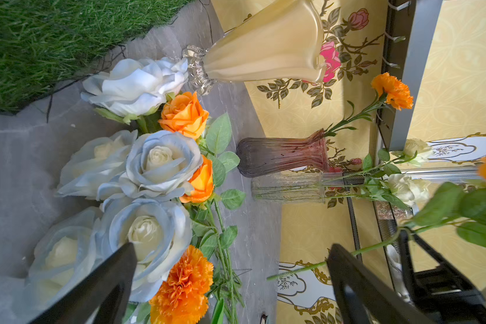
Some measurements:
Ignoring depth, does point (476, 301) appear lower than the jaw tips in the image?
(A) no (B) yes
B
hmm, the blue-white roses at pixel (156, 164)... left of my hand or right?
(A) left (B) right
A
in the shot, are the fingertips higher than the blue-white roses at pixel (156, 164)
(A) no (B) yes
A
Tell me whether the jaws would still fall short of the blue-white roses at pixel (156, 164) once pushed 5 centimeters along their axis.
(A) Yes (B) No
A
